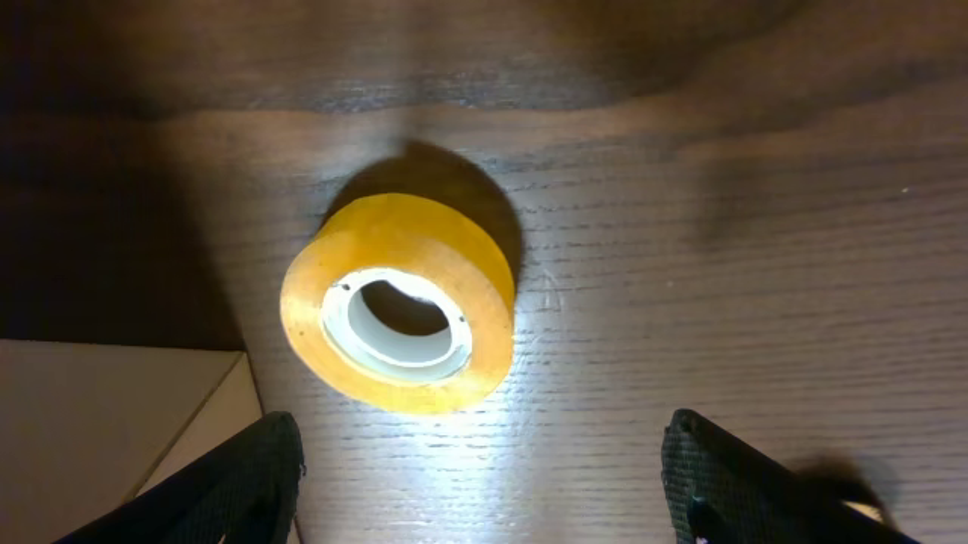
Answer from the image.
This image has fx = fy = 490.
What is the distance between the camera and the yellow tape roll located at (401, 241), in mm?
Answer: 106 mm
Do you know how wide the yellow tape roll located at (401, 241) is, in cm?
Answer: 5.4 cm
